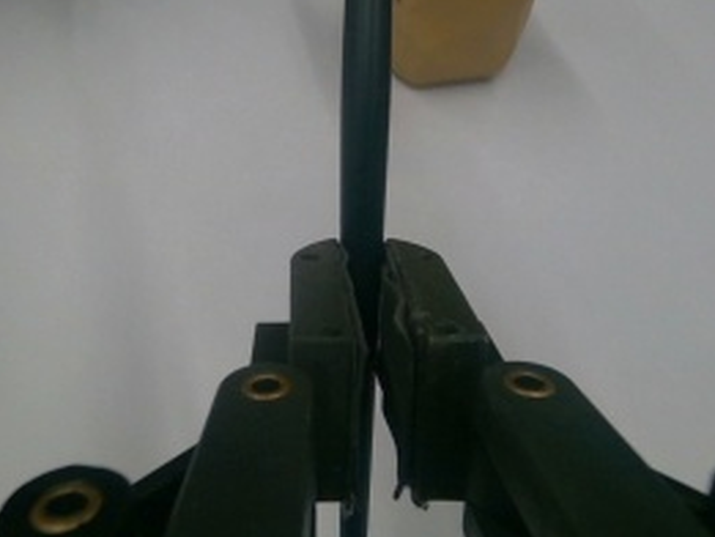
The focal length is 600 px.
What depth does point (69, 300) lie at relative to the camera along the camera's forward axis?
19.7 centimetres

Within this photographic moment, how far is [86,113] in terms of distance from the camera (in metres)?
0.242

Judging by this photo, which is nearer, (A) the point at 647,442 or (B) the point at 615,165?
(A) the point at 647,442

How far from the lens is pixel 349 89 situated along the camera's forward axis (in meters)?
0.082

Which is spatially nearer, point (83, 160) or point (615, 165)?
point (83, 160)

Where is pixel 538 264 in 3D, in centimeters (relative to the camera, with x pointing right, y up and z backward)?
(6.9, 0.2, -23.4)

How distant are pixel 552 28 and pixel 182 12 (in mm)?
193

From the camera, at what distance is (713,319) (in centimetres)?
23.3

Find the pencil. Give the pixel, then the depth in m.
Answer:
(362, 157), 0.084 m

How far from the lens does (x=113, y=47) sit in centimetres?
26.6

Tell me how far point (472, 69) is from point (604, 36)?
97mm

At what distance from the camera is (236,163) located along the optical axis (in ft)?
0.787

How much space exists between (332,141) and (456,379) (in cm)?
19.4

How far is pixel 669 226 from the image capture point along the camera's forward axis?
25.5 cm

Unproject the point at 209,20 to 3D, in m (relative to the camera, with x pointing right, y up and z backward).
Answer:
(-0.073, 0.123, -0.286)

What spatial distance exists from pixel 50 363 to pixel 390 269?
0.473 ft

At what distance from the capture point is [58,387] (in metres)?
0.181

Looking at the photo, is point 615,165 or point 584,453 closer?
point 584,453
